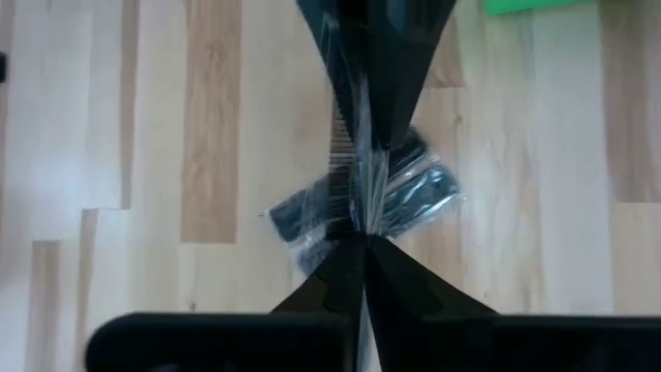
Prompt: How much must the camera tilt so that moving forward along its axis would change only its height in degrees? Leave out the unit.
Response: 8

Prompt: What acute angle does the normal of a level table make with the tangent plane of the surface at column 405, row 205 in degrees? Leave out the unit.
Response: 88

